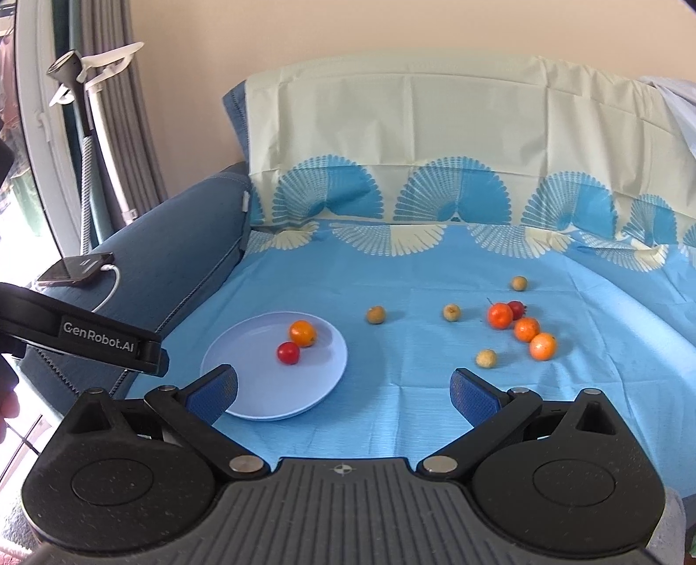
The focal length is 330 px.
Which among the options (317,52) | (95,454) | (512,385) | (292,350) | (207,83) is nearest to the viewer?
(95,454)

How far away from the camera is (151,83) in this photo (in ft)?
2.649

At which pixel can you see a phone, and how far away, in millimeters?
(78, 269), 363 millimeters

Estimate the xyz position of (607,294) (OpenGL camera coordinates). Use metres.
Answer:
(0.443, -0.017, -0.433)

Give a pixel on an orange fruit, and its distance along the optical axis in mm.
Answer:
(303, 332), 438 mm

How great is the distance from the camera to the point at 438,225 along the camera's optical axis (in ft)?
2.250

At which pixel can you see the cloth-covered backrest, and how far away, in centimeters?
(436, 130), 63.1 centimeters

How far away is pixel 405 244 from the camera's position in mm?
664

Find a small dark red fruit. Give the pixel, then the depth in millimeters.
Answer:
[517,308], 440 millimeters

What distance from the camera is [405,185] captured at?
68.3cm

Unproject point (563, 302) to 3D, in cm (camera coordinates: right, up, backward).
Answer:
(35.6, -3.1, -45.9)

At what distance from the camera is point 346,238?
0.697 meters

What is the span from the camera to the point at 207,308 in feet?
1.701

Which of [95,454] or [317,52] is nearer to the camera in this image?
[95,454]

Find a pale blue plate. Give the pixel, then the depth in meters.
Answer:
(269, 393), 0.376 meters

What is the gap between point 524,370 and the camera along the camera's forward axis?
0.365 meters

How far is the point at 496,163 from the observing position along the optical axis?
2.069ft

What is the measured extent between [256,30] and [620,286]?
3.483 feet

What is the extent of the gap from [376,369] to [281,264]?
32.9 cm

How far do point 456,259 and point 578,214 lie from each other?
347mm

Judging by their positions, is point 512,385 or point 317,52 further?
point 317,52

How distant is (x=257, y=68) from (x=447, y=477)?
0.982m
